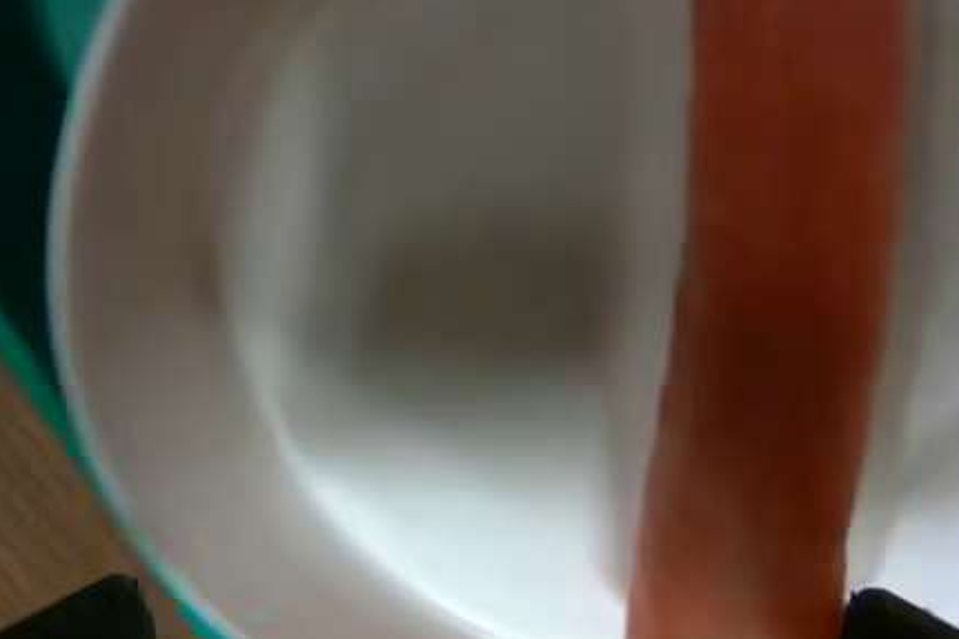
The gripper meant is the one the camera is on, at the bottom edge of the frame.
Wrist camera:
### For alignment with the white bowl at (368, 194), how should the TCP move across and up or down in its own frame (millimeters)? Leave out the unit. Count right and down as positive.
[-15, -52]

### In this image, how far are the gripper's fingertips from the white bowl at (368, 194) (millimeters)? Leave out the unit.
56

